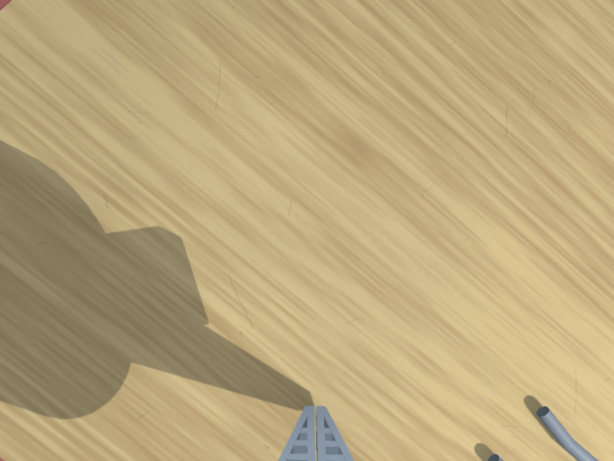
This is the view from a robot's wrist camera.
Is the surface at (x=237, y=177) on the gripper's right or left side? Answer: left
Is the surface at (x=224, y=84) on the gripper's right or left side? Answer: left
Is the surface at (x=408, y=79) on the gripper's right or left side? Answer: right
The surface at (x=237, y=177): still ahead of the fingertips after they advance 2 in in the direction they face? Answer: nope
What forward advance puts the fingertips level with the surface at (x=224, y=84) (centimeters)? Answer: 3.6 cm
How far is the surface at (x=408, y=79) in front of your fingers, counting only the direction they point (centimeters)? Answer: 4.8 cm
